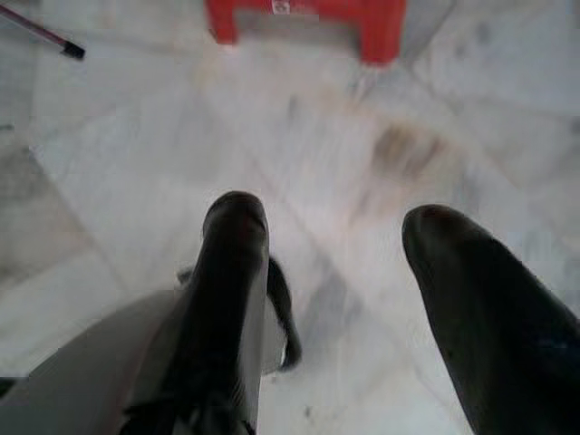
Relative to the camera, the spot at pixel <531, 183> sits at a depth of 61.6 cm.
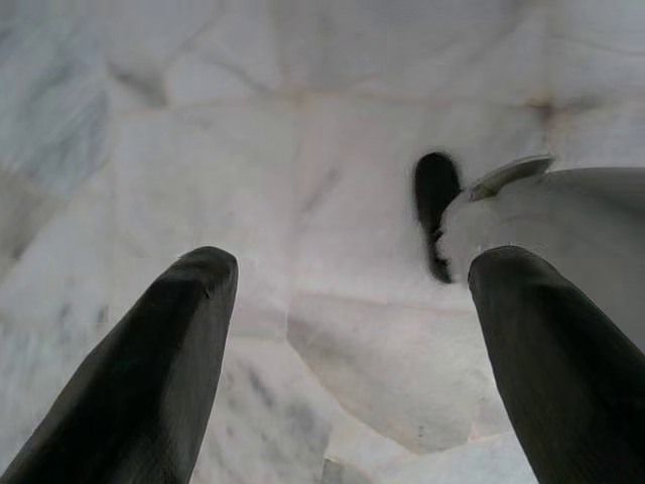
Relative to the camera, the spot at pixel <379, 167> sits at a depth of 60.4 cm.
